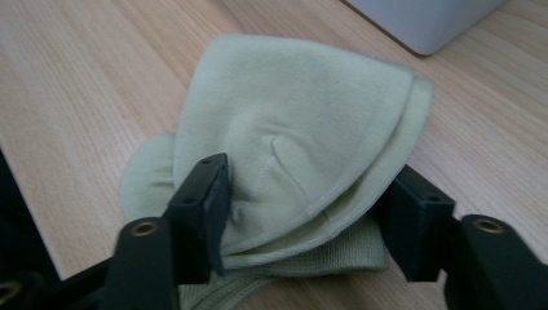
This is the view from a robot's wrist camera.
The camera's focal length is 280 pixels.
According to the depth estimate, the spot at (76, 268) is 0.11m from the camera.
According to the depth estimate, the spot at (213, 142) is 0.10m from the camera.
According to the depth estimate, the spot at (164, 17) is 0.15m from the camera.
